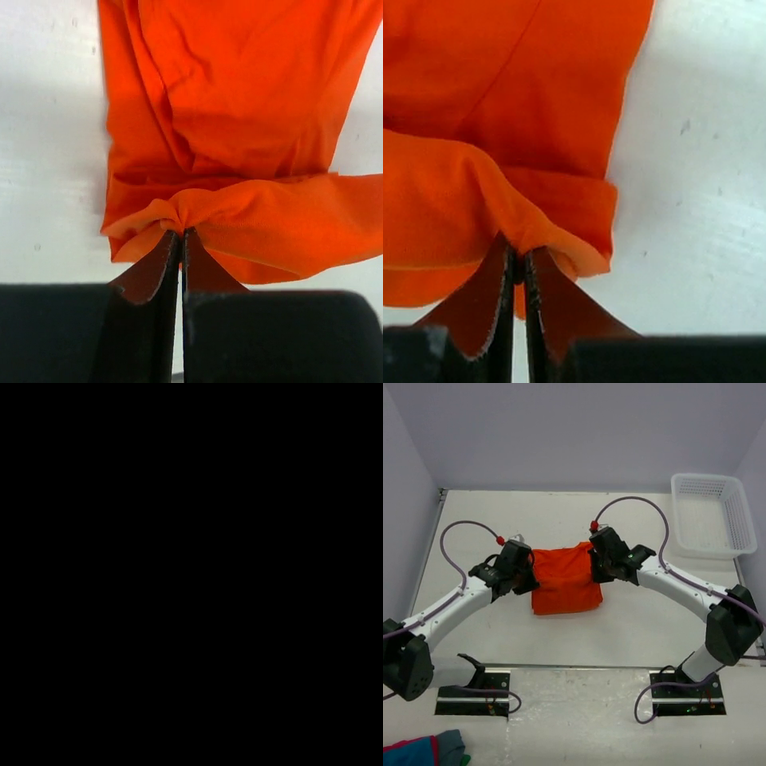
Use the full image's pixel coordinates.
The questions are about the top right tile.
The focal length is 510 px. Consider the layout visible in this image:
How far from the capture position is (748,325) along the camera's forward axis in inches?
10.73

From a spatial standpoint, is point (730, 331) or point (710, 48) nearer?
point (730, 331)

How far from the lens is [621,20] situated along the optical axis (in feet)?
0.738

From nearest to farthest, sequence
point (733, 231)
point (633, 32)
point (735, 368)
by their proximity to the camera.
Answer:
point (735, 368)
point (633, 32)
point (733, 231)

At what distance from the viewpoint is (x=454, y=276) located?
0.185 m

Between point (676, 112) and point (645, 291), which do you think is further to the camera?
point (645, 291)

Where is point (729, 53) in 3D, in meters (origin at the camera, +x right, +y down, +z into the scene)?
(0.069, -0.062, 0.233)

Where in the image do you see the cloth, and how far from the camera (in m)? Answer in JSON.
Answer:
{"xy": [450, 44], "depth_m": 0.230}

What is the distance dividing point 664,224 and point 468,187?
141 mm

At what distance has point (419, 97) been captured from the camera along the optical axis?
23.6 cm

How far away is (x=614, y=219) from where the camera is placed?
263 millimetres

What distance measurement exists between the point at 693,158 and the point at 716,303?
0.258ft

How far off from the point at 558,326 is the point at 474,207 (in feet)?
0.236

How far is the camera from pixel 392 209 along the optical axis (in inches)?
5.74

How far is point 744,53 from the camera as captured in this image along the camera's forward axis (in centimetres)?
23.2

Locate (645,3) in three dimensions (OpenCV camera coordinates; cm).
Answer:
(3.1, -8.3, 22.3)

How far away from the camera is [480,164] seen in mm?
143
